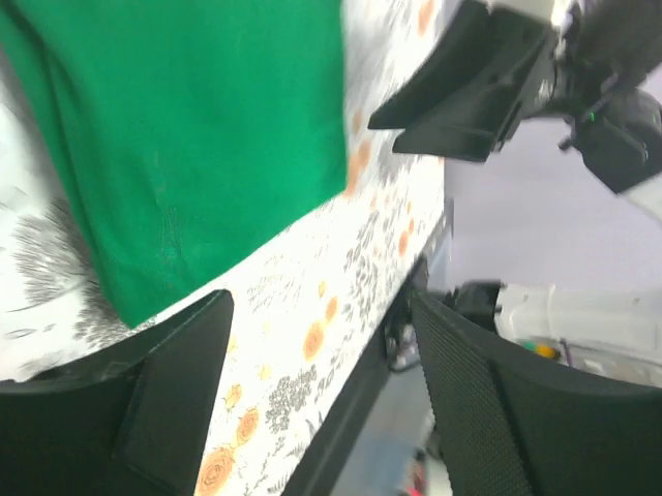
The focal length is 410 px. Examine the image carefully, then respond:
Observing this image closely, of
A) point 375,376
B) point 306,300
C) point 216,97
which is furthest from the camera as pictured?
point 375,376

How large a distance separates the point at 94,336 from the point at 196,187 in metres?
0.090

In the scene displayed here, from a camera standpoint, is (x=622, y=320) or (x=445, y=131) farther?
(x=622, y=320)

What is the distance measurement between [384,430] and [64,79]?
66.0 centimetres

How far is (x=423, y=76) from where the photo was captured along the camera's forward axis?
0.304 metres

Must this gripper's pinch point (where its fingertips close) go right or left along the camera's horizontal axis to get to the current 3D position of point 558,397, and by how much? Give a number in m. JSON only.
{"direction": "right", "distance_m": 0.035}

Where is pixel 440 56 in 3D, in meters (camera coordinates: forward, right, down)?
(0.303, 0.088, -0.147)

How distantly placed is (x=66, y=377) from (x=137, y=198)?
13.0cm

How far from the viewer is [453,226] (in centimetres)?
86.4

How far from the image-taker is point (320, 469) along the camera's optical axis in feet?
1.518

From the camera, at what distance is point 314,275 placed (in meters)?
0.386

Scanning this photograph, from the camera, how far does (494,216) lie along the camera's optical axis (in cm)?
80.6

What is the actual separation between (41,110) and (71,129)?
0.012 meters

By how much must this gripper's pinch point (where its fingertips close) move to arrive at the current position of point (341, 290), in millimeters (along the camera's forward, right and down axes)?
(294, 22, 25)

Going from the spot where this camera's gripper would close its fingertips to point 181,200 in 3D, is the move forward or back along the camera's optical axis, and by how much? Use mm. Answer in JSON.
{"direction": "forward", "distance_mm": 60}

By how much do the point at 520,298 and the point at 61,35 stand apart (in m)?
0.558

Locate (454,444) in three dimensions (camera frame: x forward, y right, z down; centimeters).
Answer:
(10.3, 3.4, 4.9)

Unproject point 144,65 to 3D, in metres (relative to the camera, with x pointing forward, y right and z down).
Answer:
(0.179, -0.080, -0.083)

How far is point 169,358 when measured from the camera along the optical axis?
0.094 m

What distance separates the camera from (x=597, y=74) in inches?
12.48

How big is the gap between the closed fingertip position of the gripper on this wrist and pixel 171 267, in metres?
0.099

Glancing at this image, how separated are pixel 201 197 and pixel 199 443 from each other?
0.451 ft

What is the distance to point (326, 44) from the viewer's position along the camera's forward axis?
30.4cm

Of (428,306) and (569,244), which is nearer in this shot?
(428,306)

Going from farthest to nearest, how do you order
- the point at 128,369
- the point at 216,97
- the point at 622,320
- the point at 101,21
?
the point at 622,320 > the point at 216,97 > the point at 101,21 > the point at 128,369

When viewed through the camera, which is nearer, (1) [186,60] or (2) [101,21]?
(2) [101,21]

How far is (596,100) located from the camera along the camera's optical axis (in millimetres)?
331
